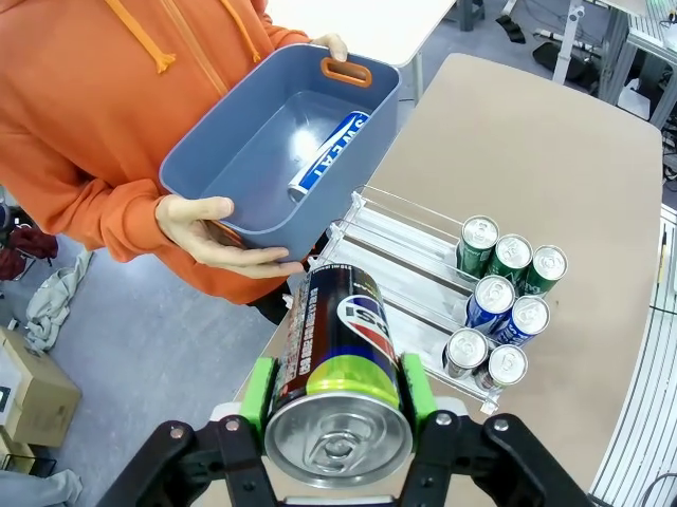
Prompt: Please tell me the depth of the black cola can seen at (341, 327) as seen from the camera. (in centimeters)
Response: Somewhere near 13.5 centimeters.

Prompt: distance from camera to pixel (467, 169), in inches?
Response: It's about 28.0 inches away.

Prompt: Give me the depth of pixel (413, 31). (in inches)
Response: 37.6 inches or so.

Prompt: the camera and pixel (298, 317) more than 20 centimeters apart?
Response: No.

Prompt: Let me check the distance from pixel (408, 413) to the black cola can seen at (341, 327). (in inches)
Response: 1.5 inches or so.

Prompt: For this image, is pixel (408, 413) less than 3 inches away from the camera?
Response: No.

